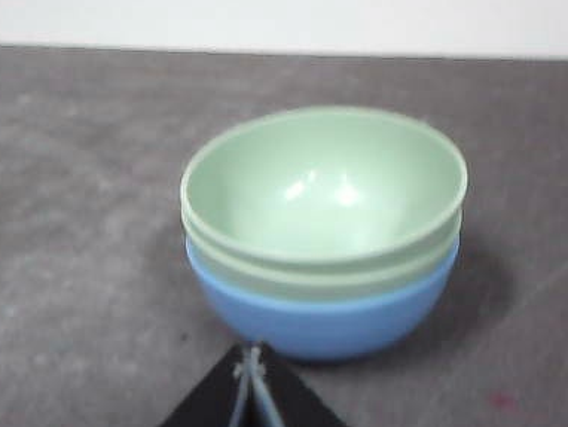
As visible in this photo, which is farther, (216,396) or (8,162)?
(8,162)

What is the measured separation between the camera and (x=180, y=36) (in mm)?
797

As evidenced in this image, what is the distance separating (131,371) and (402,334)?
0.136m

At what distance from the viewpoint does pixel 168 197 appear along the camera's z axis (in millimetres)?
498

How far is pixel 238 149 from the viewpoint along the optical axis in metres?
0.351

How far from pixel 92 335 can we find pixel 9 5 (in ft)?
2.048

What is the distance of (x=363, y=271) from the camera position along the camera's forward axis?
0.278 metres

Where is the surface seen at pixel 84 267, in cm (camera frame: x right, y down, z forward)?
(-12.7, 3.4, 42.1)

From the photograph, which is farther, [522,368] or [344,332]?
[522,368]

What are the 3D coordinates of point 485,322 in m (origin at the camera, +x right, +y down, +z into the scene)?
(0.105, 0.057, 0.356)

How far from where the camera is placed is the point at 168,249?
43.5 cm

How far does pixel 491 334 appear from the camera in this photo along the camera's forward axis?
1.140 feet

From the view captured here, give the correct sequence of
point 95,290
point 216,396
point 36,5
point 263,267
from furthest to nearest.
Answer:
point 36,5
point 95,290
point 263,267
point 216,396

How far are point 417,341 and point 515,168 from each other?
0.209 metres

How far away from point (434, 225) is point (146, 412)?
0.157 metres

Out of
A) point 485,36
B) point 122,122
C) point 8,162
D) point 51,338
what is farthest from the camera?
point 485,36

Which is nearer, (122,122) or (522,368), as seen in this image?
(522,368)

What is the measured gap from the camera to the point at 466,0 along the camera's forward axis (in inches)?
27.26

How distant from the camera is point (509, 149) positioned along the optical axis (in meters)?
0.531

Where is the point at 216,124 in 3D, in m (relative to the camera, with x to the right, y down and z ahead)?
(-0.062, -0.082, 0.617)

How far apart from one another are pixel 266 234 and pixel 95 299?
10.9 cm

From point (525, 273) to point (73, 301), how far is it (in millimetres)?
263

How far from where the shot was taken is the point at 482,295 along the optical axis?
37.7cm
